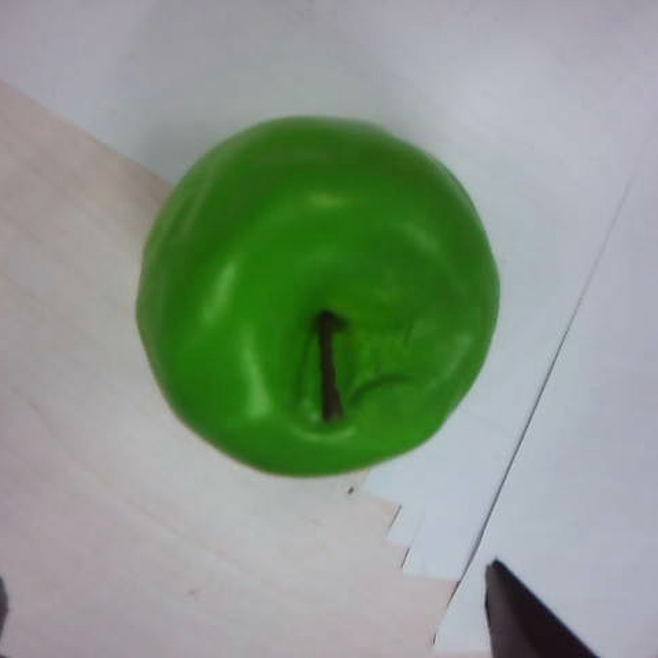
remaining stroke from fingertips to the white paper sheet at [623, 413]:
11.9 centimetres
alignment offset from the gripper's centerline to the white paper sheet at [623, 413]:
12.4 centimetres to the right, then 6.4 centimetres down
